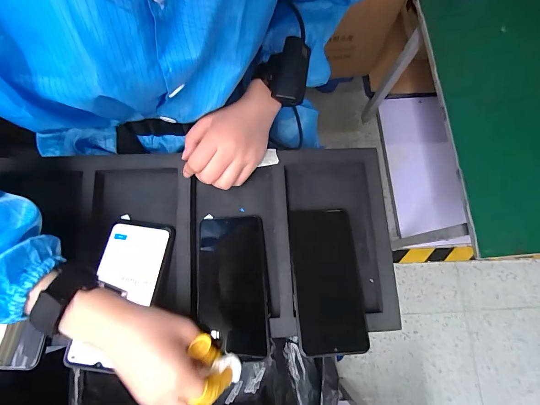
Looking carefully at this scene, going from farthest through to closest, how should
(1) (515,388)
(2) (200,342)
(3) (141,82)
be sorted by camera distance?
(1) (515,388) > (2) (200,342) > (3) (141,82)

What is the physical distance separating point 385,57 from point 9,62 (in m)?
1.067

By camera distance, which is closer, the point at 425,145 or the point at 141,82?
the point at 141,82

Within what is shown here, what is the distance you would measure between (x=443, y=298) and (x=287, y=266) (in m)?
0.912

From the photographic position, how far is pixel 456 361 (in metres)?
0.966

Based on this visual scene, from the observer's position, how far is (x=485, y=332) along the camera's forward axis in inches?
39.50

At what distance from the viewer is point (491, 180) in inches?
29.73

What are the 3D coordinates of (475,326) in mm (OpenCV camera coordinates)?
(662, 401, 1013)

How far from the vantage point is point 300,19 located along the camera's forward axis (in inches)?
14.21

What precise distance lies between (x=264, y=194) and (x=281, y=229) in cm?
5.8

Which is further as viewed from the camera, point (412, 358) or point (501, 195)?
point (412, 358)

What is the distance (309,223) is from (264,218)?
58 mm

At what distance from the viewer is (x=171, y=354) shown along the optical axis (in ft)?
0.853

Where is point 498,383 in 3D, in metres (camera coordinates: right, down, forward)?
(0.691, 0.548, 0.951)

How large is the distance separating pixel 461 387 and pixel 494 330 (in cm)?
21.0

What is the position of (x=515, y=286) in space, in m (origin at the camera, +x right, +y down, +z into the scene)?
(0.816, 0.278, 1.042)

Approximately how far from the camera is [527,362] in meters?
0.958

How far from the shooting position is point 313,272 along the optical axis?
376mm

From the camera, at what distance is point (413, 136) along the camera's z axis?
105.5 cm

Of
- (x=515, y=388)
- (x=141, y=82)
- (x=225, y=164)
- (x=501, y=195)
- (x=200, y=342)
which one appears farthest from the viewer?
(x=515, y=388)

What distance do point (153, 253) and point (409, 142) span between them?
958 mm

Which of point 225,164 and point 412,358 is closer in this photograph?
point 225,164

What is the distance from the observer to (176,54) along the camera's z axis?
269mm
